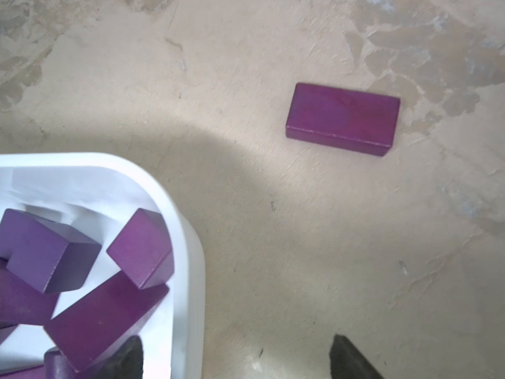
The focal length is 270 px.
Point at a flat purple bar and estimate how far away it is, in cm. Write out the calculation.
Pixel: (343, 119)
Opposite edges: (289, 108), (395, 128)
Size in the image = sqrt((395 - 289)**2 + (128 - 108)**2) = 108 px
Physical size ~ 6.0 cm
Depth = focal length * physical size / size in the image = 270 * 6.0 / 108 = 15.0 cm
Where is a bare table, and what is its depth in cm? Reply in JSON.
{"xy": [399, 255], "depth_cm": 15.2}
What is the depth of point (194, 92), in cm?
19.4
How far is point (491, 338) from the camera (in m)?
0.138
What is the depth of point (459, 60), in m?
0.166
